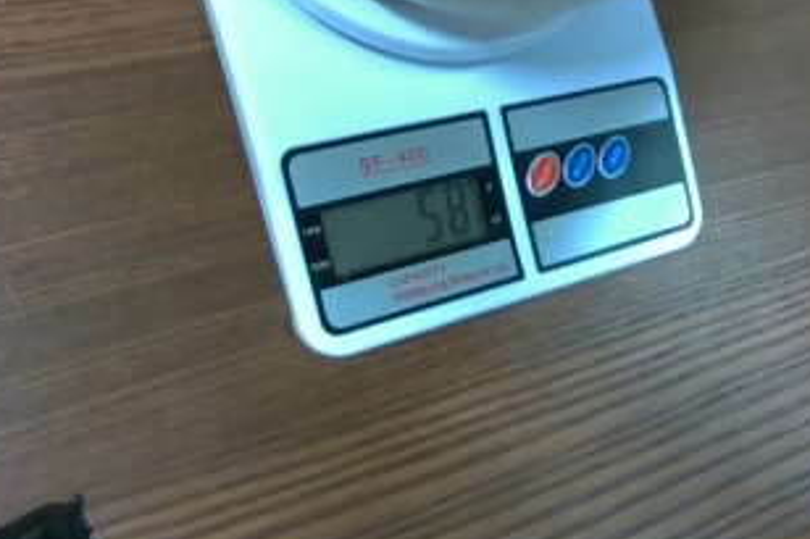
Query: Figure out the length of the display.
Result: 0.051 m.
Query: will need to grip the display, how wide is it
Result: 0.021 m.
Query: In this picture, how far from the camera is the scale?
Result: 0.269 m.
